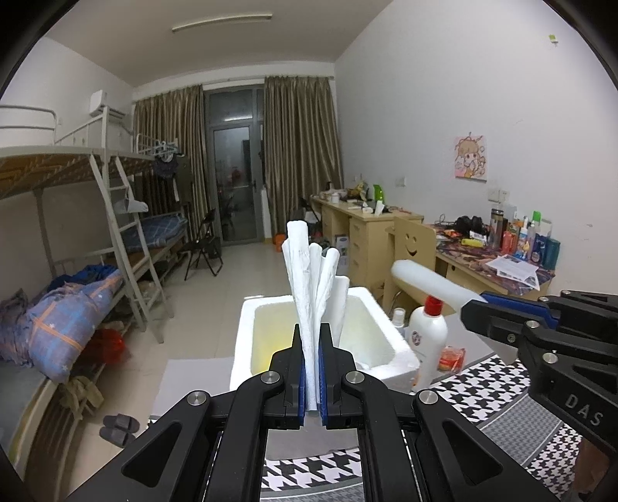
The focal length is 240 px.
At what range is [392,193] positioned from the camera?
2254mm

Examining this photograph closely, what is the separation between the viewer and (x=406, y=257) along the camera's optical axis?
47.96 inches

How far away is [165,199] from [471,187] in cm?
376.6

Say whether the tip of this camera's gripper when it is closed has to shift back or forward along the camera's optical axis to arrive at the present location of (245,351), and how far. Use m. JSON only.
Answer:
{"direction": "forward", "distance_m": 0.095}

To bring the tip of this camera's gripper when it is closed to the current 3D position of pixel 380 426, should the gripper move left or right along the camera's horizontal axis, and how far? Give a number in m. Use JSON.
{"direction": "right", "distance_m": 0.020}

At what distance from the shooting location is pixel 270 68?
8.818 feet

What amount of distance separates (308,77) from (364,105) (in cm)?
132.9

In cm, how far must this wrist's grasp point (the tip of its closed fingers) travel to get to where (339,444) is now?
21.3

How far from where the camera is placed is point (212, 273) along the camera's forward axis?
2.697m

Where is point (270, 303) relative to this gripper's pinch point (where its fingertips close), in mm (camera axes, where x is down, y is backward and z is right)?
(12, -184, -53)

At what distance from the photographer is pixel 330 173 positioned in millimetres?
3502

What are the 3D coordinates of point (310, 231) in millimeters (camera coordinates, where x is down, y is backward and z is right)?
(-488, -3081, -7)

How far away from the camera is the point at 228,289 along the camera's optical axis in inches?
91.39

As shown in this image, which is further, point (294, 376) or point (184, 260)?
point (184, 260)

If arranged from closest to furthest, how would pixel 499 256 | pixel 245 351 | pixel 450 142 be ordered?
pixel 245 351 < pixel 499 256 < pixel 450 142

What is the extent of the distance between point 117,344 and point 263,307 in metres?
1.559

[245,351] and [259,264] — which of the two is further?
[259,264]

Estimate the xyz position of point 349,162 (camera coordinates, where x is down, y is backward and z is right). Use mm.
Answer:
(-1541, -3170, 562)

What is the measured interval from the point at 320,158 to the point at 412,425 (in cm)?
378.3

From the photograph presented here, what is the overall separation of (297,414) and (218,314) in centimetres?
201.8

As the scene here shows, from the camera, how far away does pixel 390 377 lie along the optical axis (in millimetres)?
185

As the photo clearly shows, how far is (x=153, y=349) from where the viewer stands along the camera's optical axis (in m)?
1.415

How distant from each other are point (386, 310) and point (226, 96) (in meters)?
3.760

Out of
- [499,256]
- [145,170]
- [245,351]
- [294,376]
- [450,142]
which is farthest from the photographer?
[145,170]

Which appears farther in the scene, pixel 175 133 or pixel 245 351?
pixel 175 133

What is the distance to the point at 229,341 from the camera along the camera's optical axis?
5.170ft

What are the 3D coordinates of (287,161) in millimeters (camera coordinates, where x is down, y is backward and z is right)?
(-1612, -3323, -346)
